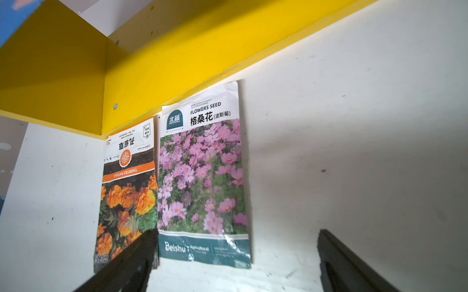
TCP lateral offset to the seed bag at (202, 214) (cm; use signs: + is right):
-3
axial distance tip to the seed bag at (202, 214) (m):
0.06
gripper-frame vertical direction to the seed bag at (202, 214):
down
